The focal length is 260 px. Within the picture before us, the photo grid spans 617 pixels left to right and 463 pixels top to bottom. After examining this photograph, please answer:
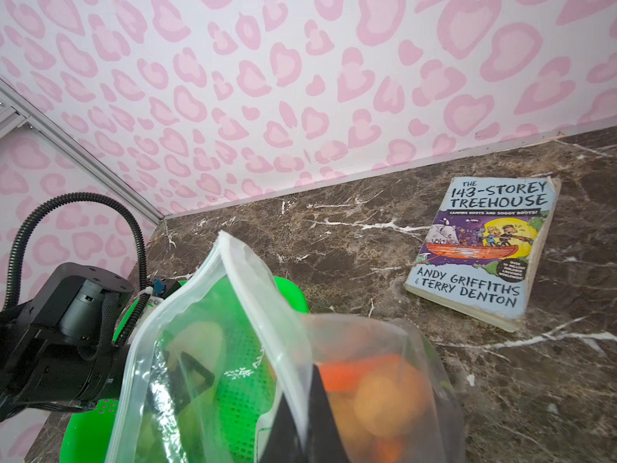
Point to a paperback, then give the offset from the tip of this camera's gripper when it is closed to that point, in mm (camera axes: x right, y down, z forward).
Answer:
(486, 248), offset (235, -30, 249)

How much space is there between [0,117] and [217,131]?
48.2cm

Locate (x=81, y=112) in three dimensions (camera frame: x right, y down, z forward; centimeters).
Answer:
(-54.0, -26.5, 60.1)

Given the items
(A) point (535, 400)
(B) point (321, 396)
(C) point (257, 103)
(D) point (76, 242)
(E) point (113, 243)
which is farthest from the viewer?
(E) point (113, 243)

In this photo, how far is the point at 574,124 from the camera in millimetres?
429

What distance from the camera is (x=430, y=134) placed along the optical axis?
1.626 ft

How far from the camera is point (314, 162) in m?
0.59

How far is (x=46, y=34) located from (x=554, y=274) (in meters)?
0.90

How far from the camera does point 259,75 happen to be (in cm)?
46.9

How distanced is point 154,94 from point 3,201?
0.43 meters

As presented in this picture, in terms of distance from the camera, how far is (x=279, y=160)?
0.60 meters

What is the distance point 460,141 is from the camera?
49.4 centimetres

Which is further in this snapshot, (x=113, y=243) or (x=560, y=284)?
(x=113, y=243)

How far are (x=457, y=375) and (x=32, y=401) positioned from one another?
1.411 feet

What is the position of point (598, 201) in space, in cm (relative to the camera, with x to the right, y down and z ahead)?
(37.5, -3.6, 34.5)

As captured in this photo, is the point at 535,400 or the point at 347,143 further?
the point at 347,143

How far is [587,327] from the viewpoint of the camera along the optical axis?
0.928 feet

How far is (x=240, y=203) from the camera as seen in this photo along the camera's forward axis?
2.284 ft
